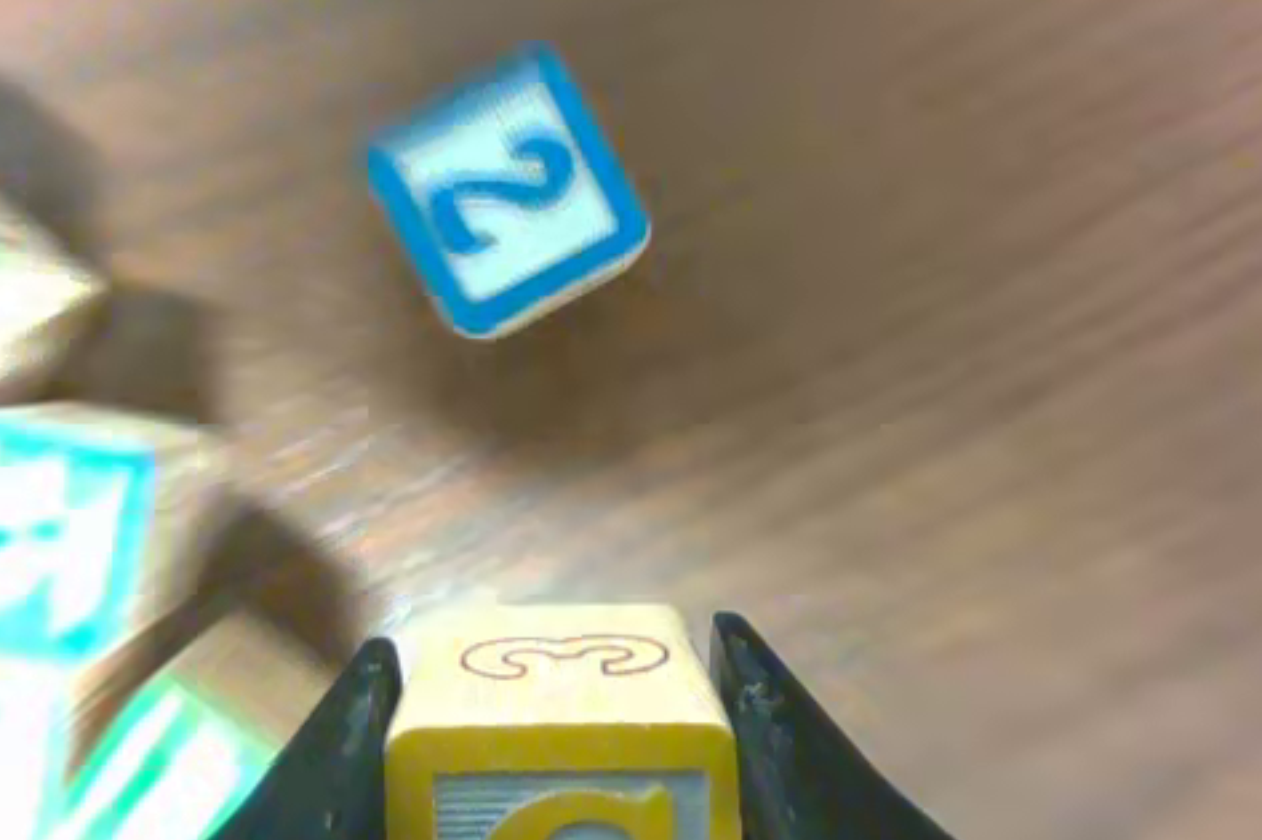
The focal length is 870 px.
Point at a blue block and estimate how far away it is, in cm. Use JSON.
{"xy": [505, 190], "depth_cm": 11.6}
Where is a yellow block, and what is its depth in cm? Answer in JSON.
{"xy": [553, 772], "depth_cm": 7.3}
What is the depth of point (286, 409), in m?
0.15
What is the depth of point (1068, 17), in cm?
14.3
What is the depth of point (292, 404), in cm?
14.9
